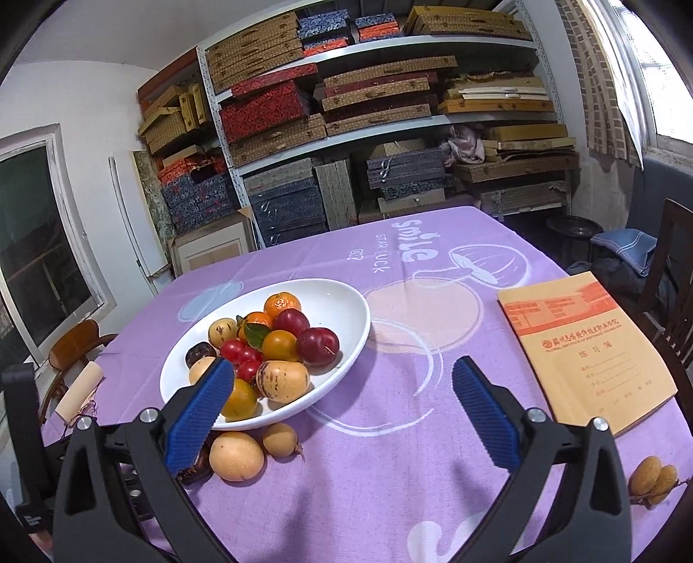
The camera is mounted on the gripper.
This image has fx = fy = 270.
<question>Please tell me the depth of the spot at pixel column 433, row 182 as seen from the camera. (in centimetres) Tell me briefly.</question>
<answer>125 cm or so.</answer>
<question>Would you say the spot at pixel column 441, row 228 or the spot at pixel column 192, row 223 is farther from the camera? Answer in a sentence.</question>
<answer>That would be the spot at pixel column 192, row 223.</answer>
<question>Say the depth of the spot at pixel column 125, row 189. (in centimetres) Tell me briefly.</question>
<answer>116 cm.</answer>
<question>Camera-to-spot at pixel column 154, row 112 range (centimetres)? Tell me briefly.</question>
<answer>Around 111 cm.</answer>
<question>Tell me the distance from the camera to the spot at pixel column 142, row 303. (in centimetres) Tell me briefly.</question>
<answer>About 129 cm.</answer>
